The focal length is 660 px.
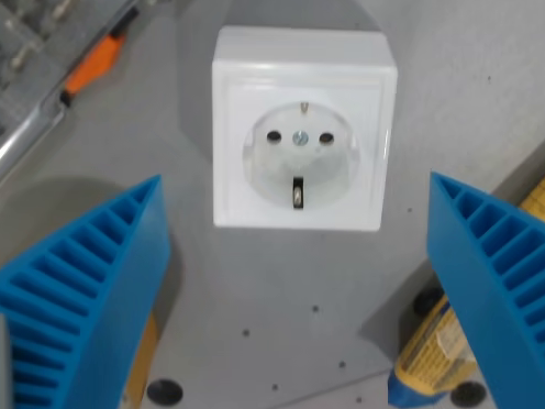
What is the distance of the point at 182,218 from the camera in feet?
0.961

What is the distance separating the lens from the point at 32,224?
0.295m

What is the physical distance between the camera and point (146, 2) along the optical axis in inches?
9.82

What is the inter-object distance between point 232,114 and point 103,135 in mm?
79

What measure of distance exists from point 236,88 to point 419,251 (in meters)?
0.130

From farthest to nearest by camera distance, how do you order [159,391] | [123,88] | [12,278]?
[159,391] > [123,88] > [12,278]

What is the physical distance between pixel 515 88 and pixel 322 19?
83mm

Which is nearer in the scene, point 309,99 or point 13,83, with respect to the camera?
point 309,99

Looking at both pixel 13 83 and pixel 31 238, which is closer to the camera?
pixel 13 83

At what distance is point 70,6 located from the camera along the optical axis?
231 millimetres

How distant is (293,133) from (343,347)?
0.133 meters

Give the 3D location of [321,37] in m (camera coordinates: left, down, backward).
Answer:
(-0.018, -0.061, -0.243)

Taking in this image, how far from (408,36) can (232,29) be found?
6.8 cm

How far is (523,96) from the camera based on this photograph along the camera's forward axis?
0.869ft

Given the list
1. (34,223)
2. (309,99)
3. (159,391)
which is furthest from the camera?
(159,391)

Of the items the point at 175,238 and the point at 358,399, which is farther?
the point at 358,399

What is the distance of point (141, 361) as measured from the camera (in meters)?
0.294

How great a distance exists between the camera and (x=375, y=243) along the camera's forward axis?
0.979 ft

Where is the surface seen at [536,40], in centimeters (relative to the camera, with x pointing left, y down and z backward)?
(-10.2, -6.4, -25.4)

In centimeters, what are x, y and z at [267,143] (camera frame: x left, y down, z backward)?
(0.2, -2.2, -24.0)

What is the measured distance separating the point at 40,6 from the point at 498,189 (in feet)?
0.641

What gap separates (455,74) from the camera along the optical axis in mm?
261

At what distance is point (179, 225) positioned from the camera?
0.295 metres
